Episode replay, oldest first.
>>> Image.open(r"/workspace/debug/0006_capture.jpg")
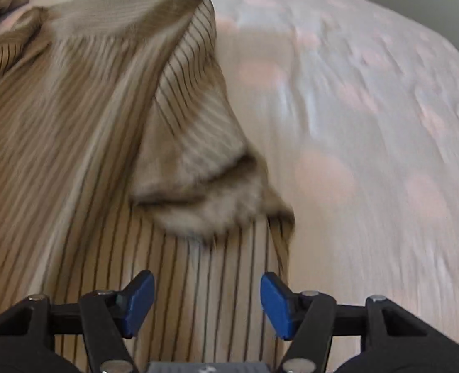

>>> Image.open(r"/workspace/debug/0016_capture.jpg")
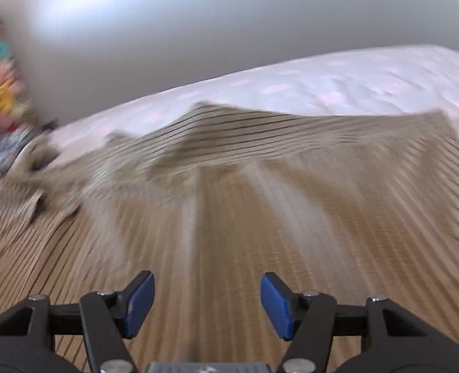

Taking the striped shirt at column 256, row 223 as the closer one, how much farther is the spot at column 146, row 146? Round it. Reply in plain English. Close to 0.20 m.
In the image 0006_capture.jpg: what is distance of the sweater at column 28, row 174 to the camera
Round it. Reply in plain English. Its depth is about 0.28 m.
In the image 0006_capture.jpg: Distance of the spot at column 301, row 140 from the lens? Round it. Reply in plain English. Estimated at 0.36 m.
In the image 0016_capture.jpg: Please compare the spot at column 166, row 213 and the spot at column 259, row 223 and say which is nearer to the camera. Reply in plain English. Should be the spot at column 259, row 223.
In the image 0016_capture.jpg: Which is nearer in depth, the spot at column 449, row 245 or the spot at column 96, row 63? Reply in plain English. The nearer one is the spot at column 449, row 245.
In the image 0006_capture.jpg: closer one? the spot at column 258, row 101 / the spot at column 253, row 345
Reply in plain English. The spot at column 253, row 345, it seems.
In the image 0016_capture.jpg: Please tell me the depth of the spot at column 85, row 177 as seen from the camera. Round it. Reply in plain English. Depth: 0.51 m.
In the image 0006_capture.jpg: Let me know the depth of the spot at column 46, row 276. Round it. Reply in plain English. About 0.20 m from the camera.
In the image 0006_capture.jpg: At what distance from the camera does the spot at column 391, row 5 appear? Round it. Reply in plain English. 1.42 m from the camera.
